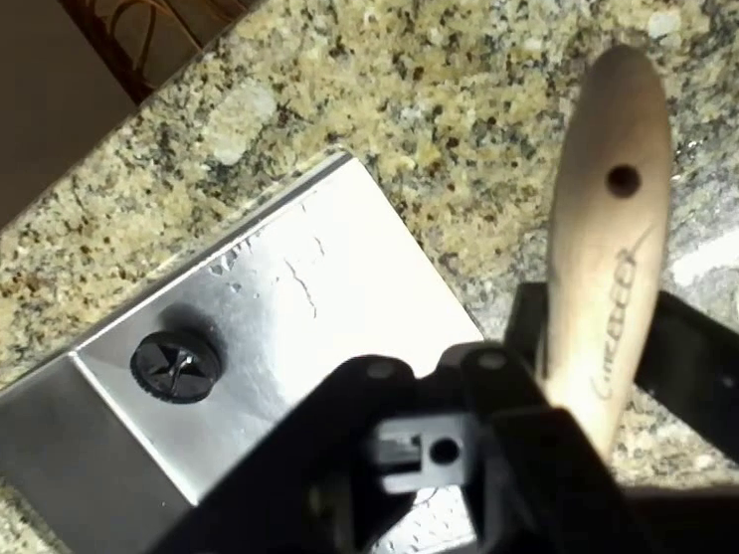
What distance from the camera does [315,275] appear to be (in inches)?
25.86

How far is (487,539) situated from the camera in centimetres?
10.7

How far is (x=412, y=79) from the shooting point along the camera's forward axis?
15.59 inches

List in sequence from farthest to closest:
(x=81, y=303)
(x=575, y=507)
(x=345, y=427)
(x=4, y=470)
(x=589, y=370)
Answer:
1. (x=4, y=470)
2. (x=81, y=303)
3. (x=589, y=370)
4. (x=345, y=427)
5. (x=575, y=507)

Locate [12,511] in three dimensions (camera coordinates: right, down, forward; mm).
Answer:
(-356, 237, 798)

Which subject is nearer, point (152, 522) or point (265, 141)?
point (265, 141)

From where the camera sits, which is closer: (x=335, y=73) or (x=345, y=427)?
(x=345, y=427)

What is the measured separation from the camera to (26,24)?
1.353 meters

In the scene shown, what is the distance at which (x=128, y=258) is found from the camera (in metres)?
0.533

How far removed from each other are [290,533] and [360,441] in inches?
0.82

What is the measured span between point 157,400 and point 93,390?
8.3 centimetres

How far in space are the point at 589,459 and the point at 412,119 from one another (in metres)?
0.332

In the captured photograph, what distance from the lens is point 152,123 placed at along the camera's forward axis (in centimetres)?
47.7

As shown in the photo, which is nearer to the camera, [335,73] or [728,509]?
[728,509]

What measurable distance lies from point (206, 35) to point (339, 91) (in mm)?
1095

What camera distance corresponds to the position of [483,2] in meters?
0.364

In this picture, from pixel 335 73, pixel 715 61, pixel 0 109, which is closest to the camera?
pixel 715 61

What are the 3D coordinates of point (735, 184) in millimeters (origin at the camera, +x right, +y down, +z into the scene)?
(186, -47, 349)

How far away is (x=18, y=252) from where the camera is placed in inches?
22.59

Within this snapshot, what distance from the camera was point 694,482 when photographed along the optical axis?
42.8cm

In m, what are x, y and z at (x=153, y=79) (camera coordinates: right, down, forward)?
(-0.418, -0.390, 1.496)

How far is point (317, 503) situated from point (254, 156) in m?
0.380

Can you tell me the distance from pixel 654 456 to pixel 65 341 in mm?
441
